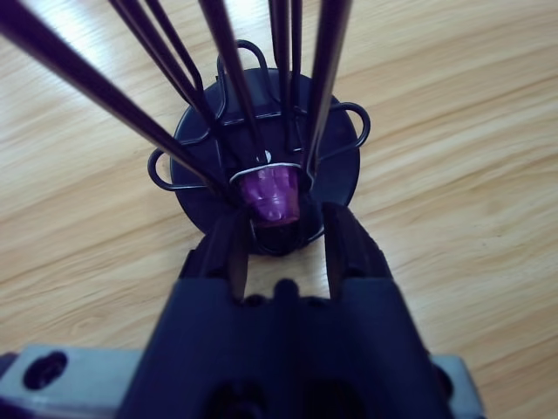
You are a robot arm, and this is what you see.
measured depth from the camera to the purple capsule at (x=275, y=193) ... 0.111 m
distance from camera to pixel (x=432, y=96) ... 0.158 m
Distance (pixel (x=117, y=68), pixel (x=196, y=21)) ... 0.060 m
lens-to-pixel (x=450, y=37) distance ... 0.160 m
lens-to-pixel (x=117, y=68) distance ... 0.167 m
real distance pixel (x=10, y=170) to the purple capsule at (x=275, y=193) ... 0.186 m
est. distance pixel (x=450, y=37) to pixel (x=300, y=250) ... 0.164 m
